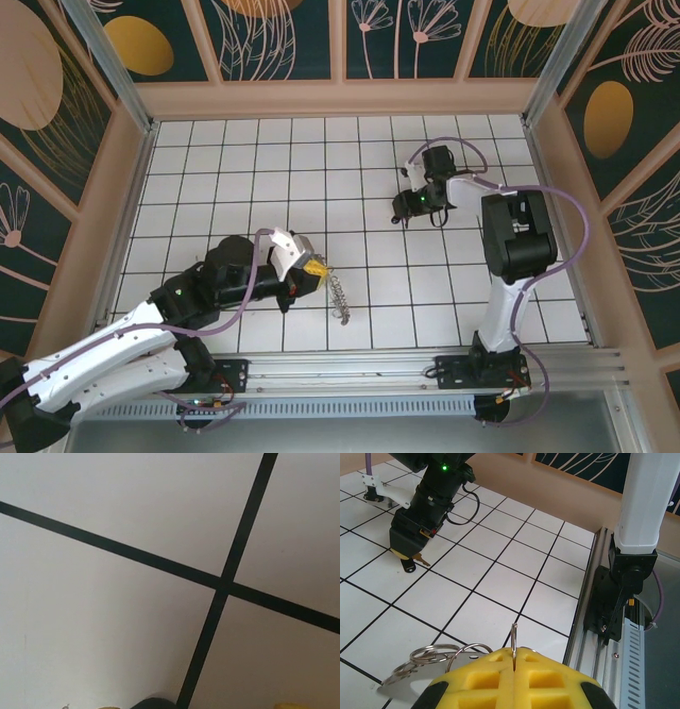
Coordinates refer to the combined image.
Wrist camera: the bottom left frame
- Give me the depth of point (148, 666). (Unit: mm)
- 103 millimetres
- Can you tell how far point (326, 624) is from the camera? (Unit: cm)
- 8.7 centimetres
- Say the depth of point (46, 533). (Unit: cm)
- 11.7 centimetres
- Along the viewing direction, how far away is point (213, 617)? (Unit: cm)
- 9.8 centimetres
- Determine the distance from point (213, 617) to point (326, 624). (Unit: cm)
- 3.2 centimetres
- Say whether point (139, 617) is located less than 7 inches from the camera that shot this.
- yes
